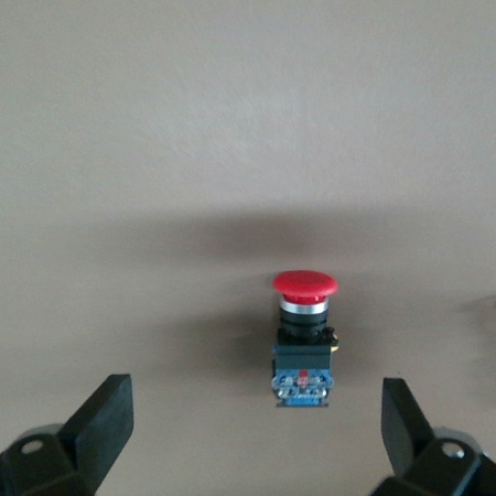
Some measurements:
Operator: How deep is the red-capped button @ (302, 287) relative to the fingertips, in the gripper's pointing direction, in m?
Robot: The approach depth from the fingertips to the red-capped button @ (302, 287) is about 0.094 m.
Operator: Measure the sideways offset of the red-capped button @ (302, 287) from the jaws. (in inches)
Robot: Relative to the jaws, the side-to-side position of the red-capped button @ (302, 287) is 0.8 in to the right.
